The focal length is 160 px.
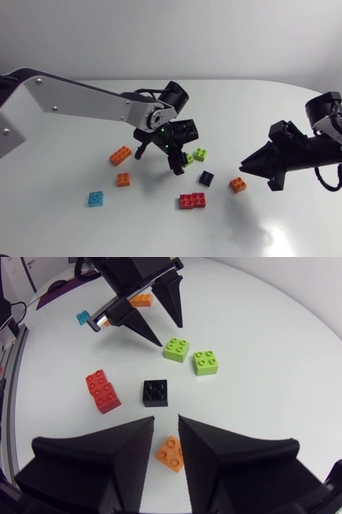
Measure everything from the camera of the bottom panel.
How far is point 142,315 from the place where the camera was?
0.340 m

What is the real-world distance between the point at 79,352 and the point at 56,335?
5.49 inches

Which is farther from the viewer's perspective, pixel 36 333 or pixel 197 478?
pixel 36 333

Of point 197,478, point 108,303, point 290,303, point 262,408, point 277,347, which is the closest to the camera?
point 197,478

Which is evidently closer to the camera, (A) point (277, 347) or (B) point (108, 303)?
(B) point (108, 303)

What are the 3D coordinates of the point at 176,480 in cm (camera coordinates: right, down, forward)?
(0.7, 11.0, 16.6)

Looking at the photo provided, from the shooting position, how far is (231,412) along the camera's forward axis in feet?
0.680

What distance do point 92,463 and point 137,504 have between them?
6.3 centimetres

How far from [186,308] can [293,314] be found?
1.075ft

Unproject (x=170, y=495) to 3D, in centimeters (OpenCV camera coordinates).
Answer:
(-0.1, 12.7, 15.5)

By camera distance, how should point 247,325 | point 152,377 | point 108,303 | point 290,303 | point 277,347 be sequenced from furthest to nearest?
point 290,303 > point 247,325 > point 277,347 > point 152,377 > point 108,303

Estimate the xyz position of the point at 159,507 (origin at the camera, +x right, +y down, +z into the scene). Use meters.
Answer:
(-0.013, 0.140, 0.148)

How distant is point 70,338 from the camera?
319 millimetres

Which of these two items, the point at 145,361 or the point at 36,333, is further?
the point at 36,333

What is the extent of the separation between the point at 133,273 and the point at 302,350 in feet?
1.165

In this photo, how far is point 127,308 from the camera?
0.177 m

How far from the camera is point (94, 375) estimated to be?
0.228m

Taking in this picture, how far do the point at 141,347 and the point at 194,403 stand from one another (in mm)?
140

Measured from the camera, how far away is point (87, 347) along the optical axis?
294 millimetres

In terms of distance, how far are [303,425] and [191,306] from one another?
0.337 meters

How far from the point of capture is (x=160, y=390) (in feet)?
0.689

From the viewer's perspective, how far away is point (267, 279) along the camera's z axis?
46.1 centimetres

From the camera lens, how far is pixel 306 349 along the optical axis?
0.867 ft
